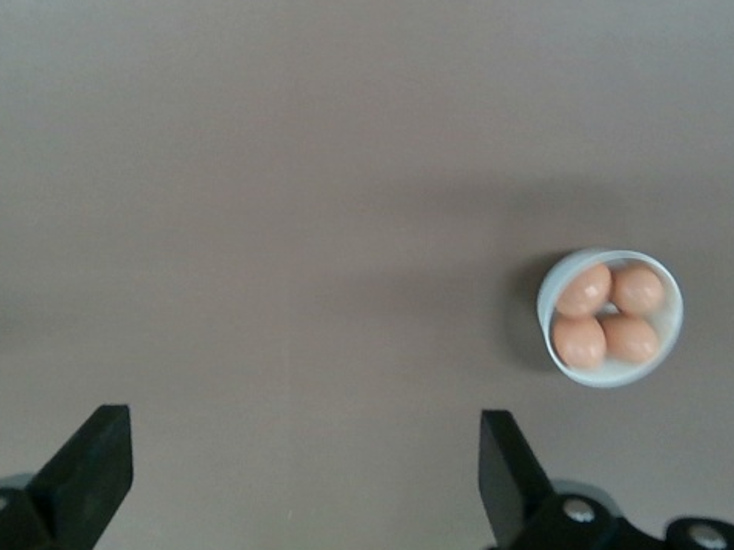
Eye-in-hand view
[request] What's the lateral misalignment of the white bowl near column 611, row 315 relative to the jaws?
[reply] Close to 0.242 m right.
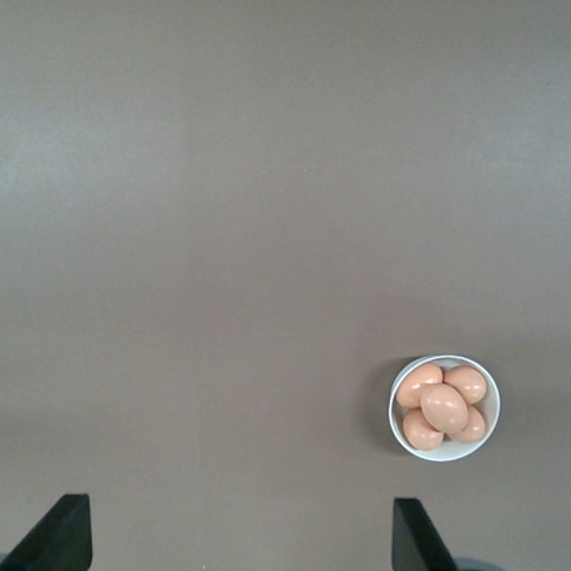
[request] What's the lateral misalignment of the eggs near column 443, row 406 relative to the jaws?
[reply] Close to 0.180 m right.
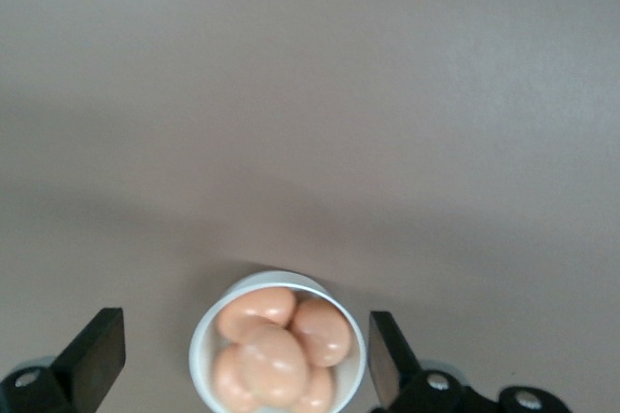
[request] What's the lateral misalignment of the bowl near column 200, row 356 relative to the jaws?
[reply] Close to 0.043 m left.
